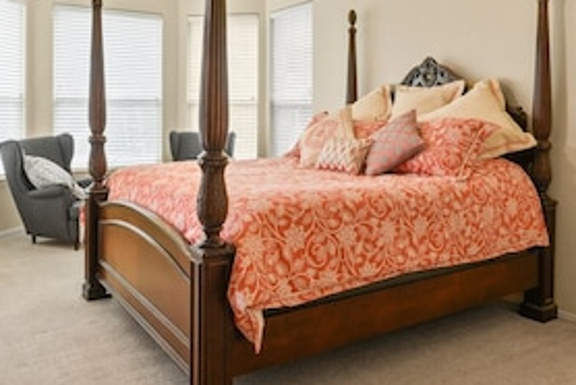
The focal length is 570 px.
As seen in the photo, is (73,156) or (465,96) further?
(73,156)

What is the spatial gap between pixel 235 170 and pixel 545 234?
1983 mm

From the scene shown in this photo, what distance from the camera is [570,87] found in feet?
10.8

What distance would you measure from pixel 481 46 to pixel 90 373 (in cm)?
306

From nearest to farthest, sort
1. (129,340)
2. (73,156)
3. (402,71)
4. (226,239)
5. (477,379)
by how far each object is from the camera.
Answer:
(226,239) → (477,379) → (129,340) → (402,71) → (73,156)

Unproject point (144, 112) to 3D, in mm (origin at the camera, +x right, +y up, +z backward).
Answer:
(-1637, 951, -6645)

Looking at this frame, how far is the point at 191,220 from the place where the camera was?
2593mm

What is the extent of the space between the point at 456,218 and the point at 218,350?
1389mm

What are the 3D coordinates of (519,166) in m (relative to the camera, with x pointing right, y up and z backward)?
(1.43, 0.17, -3.46)

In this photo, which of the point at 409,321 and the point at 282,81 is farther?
the point at 282,81

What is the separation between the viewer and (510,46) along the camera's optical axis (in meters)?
3.60

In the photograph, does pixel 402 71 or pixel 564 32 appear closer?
pixel 564 32

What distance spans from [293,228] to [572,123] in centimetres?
197

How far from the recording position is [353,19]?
4786 mm

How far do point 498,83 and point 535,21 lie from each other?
466 mm

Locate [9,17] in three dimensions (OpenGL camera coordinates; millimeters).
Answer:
(-2726, 1746, -5616)

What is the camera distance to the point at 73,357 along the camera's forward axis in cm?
316

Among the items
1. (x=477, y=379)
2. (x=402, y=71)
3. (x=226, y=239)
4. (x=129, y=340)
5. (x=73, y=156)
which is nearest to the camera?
(x=226, y=239)

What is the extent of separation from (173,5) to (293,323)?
5.11m

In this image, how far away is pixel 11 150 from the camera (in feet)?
17.2

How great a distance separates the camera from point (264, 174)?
11.8 feet

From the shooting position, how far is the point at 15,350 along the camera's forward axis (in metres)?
3.25

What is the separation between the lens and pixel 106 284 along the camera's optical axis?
3.88m
